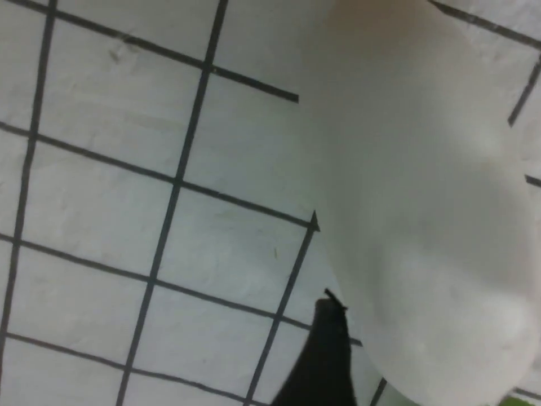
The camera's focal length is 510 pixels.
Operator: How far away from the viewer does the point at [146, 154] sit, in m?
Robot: Roughly 0.169 m
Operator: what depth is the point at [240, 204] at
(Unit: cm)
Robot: Roughly 17.3 cm
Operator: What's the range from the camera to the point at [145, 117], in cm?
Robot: Roughly 16.5 cm
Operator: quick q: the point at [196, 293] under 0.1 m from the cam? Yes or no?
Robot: No
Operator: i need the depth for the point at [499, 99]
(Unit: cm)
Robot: Roughly 15.4 cm
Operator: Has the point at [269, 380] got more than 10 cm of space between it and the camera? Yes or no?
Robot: Yes
